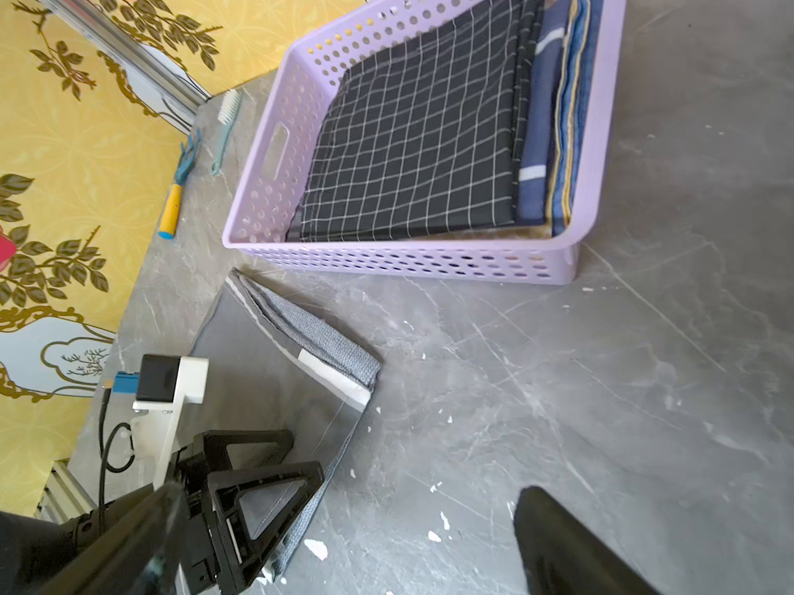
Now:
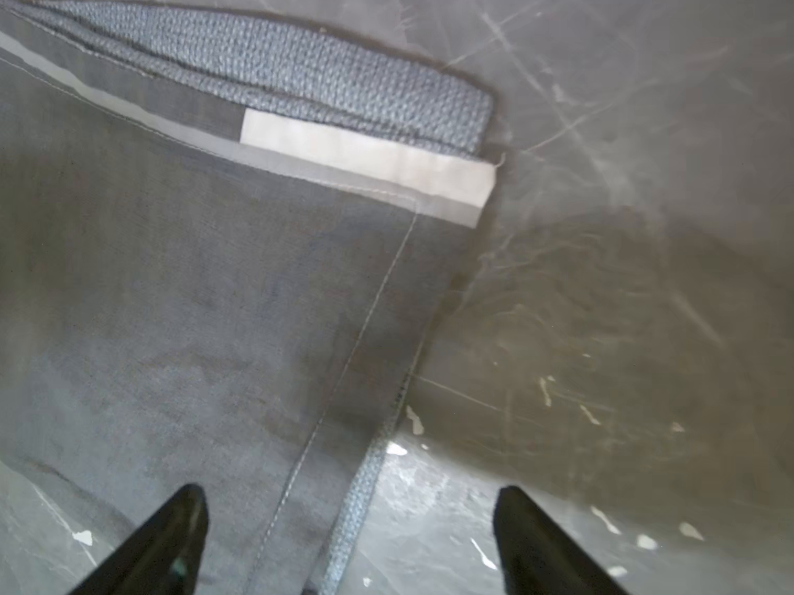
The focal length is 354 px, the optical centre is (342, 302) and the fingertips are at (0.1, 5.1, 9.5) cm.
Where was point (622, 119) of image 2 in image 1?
[534, 375]
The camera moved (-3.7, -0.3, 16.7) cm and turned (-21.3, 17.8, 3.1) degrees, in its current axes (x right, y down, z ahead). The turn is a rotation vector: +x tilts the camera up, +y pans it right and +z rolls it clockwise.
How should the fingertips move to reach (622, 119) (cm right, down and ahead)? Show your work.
Same point in image 1: (534, 375)
Lens distortion: small
Corrected for the turn = (534, 375) rotated by (21.3, -17.8, -3.1) degrees = (407, 234)
Shift in x = 407 - 622 = -215 px
Pixels from centre = 407 - 342 = 65 px
Depth = (focal length * move right - pixels from centre * move ahead) / shift = (354 * (-3.7) - 65 * 16.7) / (-215) = (-1309.8 - 1085.5) / (-215) = -2395.3 / (-215) = 11.1 cm
Right of the camera ~ 8.8 cm
Down from the camera ~ -5.4 cm
From the fingertips = (right, down, depth) - fingertips = (8.8, -5.4, 11.1) - (0.1, 5.1, 9.5) = (8.7, -10.5, 1.6) cm
Would closing now pinch that exact spot? no
